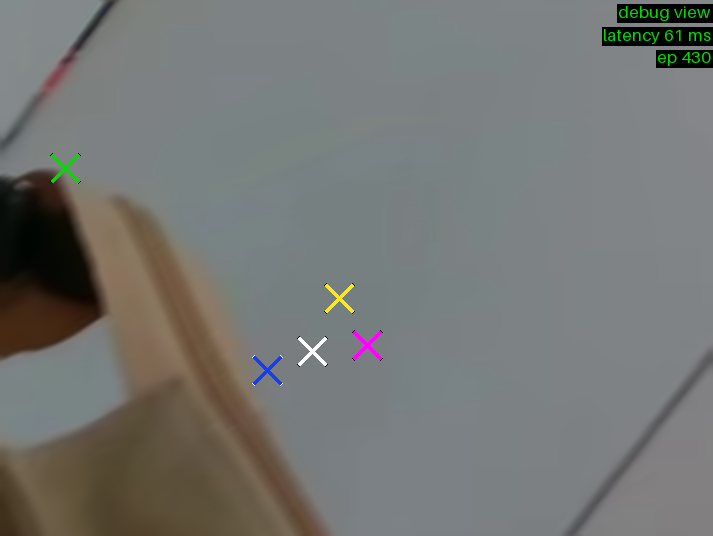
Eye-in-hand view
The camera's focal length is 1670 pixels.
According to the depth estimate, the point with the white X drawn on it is 0.63 m from the camera.
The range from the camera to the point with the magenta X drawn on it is 0.62 m.
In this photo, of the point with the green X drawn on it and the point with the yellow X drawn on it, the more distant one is the point with the green X drawn on it.
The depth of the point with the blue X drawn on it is 0.64 m.
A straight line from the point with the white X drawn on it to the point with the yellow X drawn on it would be 0.02 m long.
